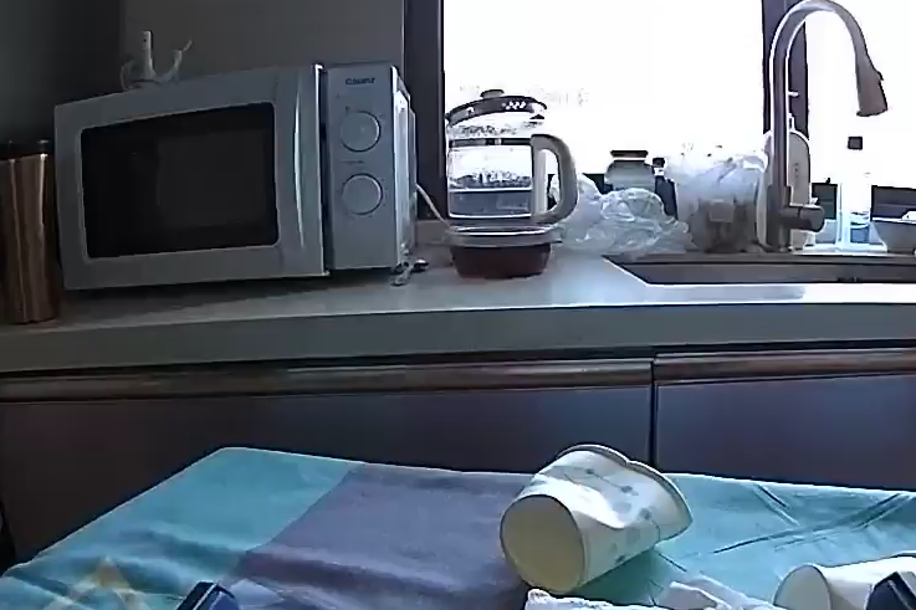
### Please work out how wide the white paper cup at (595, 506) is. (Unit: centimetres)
Approx. 9.5cm

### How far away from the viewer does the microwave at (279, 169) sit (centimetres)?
Approx. 79.1cm

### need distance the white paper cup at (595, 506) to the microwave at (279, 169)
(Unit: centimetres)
Approx. 60.9cm

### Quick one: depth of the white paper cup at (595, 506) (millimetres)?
Approx. 369mm

